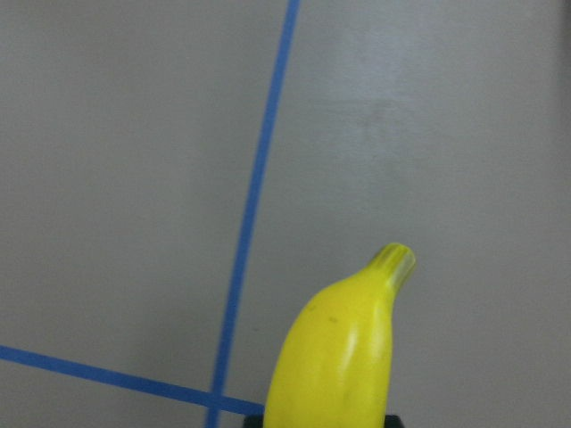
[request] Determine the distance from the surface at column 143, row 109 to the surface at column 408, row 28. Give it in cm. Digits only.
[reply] 24.3
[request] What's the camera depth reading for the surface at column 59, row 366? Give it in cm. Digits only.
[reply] 32.2
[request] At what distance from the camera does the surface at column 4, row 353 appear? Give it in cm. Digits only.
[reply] 32.5
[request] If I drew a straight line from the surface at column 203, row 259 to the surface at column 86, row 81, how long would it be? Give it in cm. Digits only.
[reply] 19.2
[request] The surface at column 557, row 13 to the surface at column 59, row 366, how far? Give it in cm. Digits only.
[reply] 51.4
